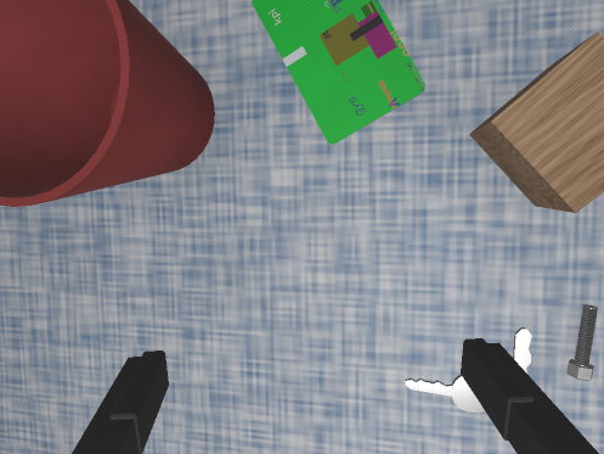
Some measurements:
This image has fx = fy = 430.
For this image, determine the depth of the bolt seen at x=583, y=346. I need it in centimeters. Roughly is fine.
20 centimeters.
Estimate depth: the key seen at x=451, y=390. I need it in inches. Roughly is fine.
9 inches.
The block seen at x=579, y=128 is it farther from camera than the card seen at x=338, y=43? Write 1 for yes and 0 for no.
0
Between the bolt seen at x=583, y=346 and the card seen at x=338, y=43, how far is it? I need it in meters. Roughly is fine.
0.18 meters.
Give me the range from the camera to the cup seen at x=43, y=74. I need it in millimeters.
195 millimeters.
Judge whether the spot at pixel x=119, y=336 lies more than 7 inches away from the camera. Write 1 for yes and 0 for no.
1
